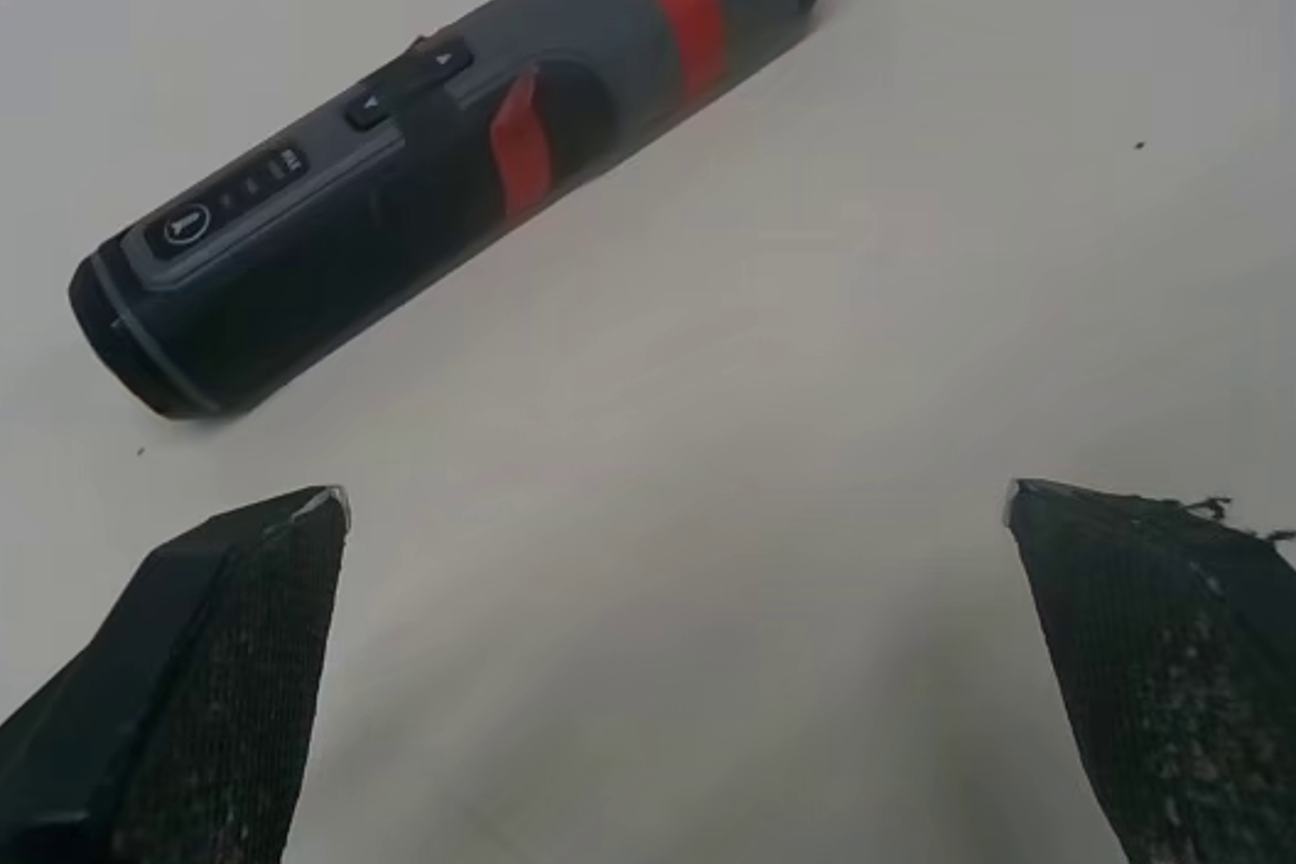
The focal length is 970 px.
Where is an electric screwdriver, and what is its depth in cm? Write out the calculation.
Position in the image: (244, 278)
Edges: (446, 28), (554, 195)
Size in the image = √((554 − 446)² + (195 − 28)²) = 199 px
Real size ≈ 3.4 cm
Distance = focal length × real size / size in the image = 970 × 3.4 / 199 = 16.6 cm
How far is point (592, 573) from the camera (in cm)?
13.9
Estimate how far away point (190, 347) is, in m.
0.161
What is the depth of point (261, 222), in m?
0.159
